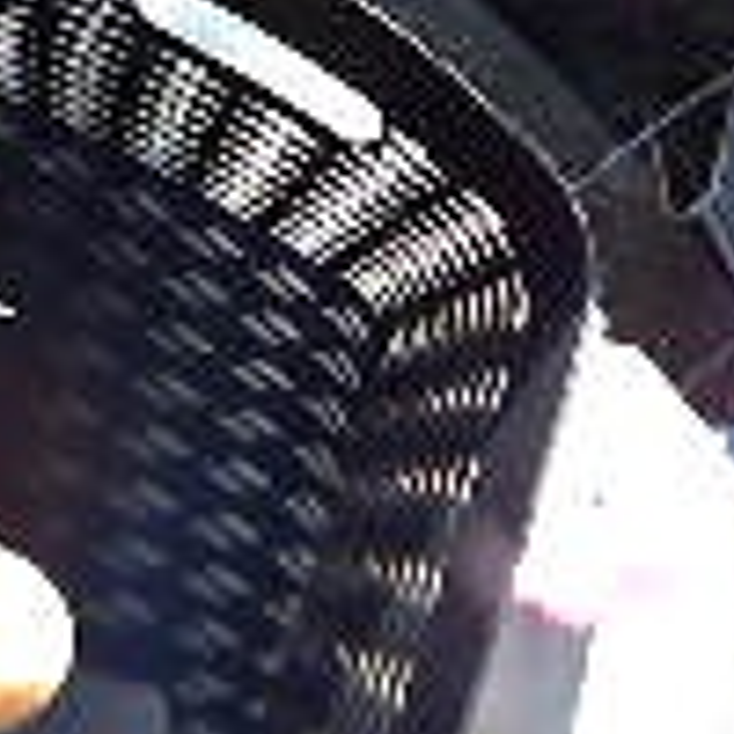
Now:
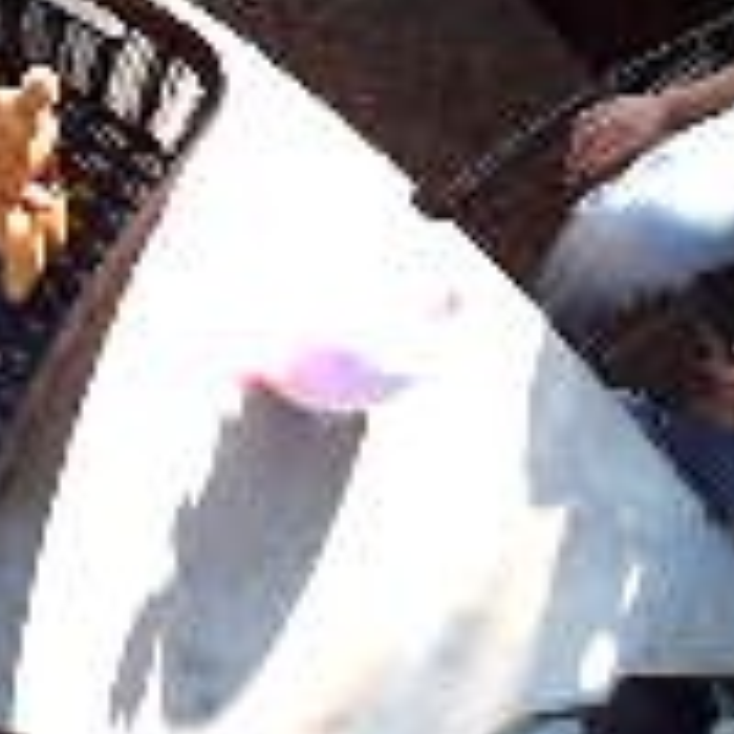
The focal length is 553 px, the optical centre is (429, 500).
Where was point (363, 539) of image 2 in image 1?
[604, 717]
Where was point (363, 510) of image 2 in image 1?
[604, 688]
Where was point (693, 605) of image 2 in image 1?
out of view
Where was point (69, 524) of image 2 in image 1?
out of view
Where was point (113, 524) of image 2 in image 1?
out of view
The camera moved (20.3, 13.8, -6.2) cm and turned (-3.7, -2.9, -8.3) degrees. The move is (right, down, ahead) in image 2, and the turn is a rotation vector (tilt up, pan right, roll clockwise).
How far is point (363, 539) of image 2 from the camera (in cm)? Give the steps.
Same point in image 1: (604, 717)
Lens distortion: too large to triangulate
Depth ≈ 50.2 cm
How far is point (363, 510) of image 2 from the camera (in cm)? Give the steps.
Same point in image 1: (604, 688)
Lens distortion: too large to triangulate
Depth ≈ 49.7 cm
